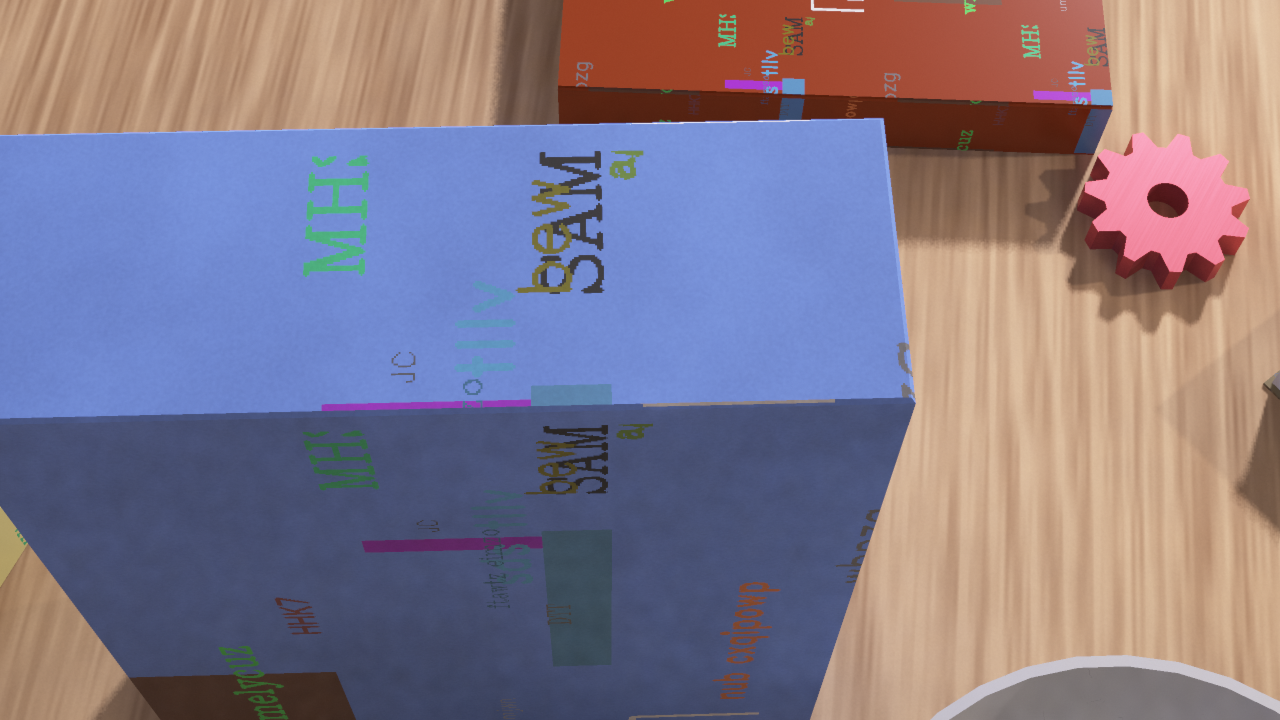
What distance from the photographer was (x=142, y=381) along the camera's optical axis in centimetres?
31.4

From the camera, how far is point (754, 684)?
17.86 inches

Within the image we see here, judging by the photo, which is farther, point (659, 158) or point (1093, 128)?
point (1093, 128)

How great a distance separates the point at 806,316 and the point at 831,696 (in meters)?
0.222

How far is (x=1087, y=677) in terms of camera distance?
1.566 ft

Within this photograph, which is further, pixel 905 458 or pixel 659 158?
pixel 905 458

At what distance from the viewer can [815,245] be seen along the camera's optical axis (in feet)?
1.079

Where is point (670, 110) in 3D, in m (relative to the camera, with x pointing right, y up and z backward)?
(0.010, 0.080, -0.589)

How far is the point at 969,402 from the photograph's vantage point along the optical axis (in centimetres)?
56.1

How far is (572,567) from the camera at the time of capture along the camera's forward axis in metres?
0.379

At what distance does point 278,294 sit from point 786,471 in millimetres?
97

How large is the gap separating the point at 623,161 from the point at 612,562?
0.288 ft

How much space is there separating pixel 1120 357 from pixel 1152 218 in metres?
0.047

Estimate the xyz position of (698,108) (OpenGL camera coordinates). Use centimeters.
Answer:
(1.9, 8.0, -58.8)

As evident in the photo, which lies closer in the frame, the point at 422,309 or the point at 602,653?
the point at 422,309

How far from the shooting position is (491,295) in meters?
0.323

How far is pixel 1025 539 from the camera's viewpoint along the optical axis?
1.774ft
